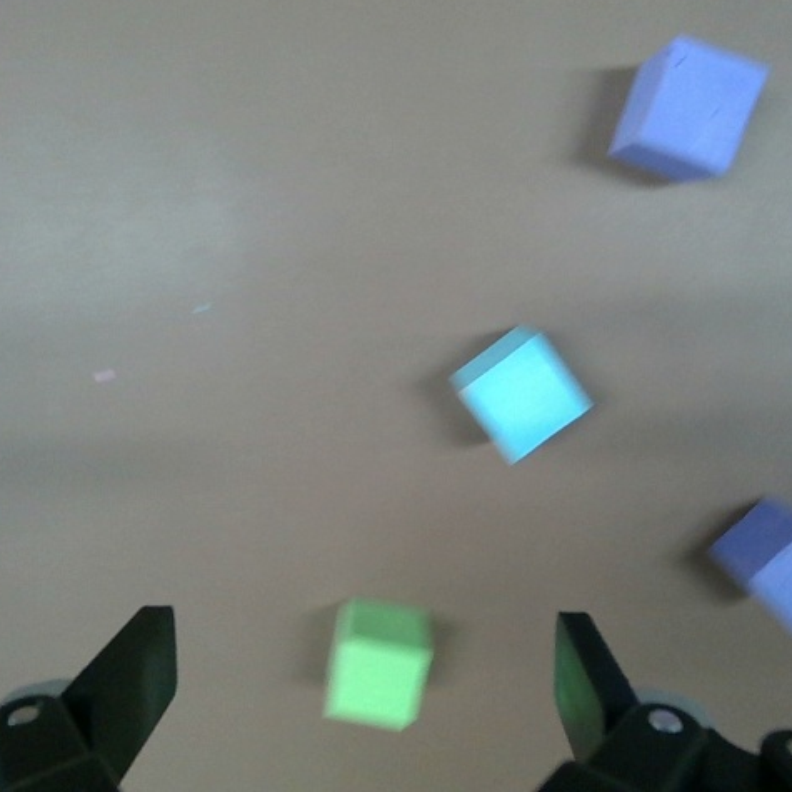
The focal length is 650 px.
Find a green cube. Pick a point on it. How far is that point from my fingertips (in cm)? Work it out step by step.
Where the fingertips would meet: pixel (366, 643), depth ≈ 16.4 cm
Green cube: pixel (380, 664), depth ≈ 45.0 cm
Forward = object depth - fingertip depth = 45.0 - 16.4 = 28.6 cm
Right of the fingertips ≈ -0.8 cm
Down from the fingertips ≈ 12.3 cm
Straight-line distance = √(forward² + right² + down²) = √(28.6² + (-0.8)² + 12.3²) = 31.1 cm
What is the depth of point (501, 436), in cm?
42.1
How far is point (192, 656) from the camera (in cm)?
51.3
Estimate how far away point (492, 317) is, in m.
0.46
